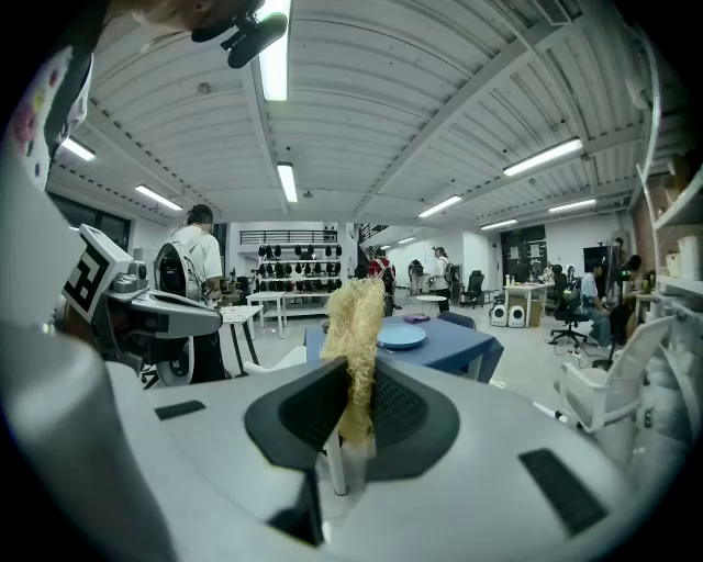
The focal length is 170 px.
The distance from the camera to the spot at (401,123) is 1.5 m.
Between the spot at (313,152) and the spot at (433,187), the lens is nearest to the spot at (313,152).
The distance separating the spot at (313,152) and the spot at (433,187) is roughly 2.4 m.
